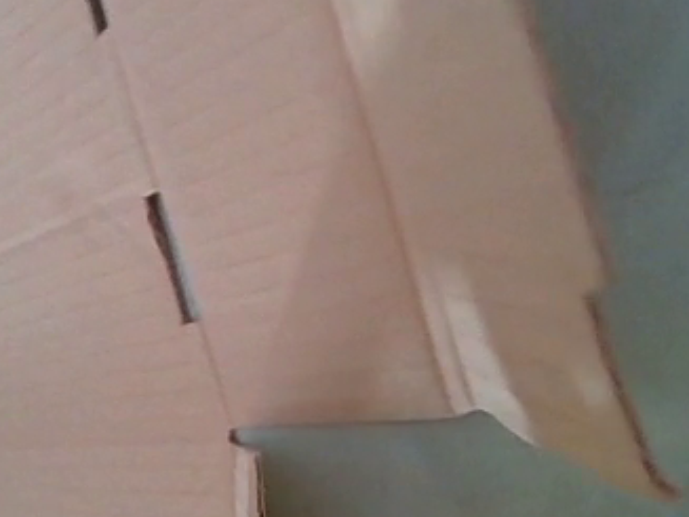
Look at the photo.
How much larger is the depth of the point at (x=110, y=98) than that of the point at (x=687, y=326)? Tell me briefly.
Around 0.045 meters, I think.
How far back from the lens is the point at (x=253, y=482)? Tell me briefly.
Its depth is about 0.111 meters.
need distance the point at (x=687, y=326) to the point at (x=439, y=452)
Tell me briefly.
Best guess: 0.033 meters.
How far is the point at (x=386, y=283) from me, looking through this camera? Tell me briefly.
Looks like 0.099 meters.
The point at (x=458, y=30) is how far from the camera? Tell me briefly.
Maybe 0.086 meters.
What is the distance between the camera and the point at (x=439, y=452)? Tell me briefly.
Maybe 0.101 meters.
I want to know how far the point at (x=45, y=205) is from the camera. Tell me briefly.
0.143 meters from the camera.
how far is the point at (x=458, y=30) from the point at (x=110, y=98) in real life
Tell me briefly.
Roughly 0.062 meters.
